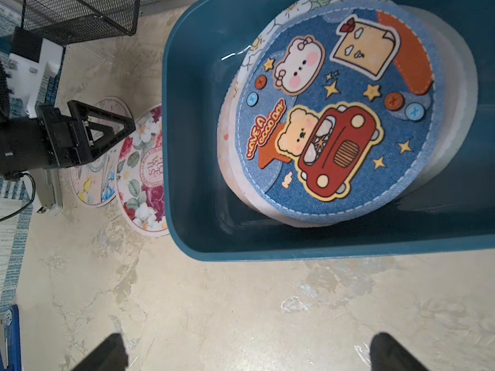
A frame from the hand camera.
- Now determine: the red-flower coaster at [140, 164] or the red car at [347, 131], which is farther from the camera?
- the red-flower coaster
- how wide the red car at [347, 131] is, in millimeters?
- 49 mm
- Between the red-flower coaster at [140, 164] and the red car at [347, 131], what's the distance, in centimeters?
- 30.8 cm
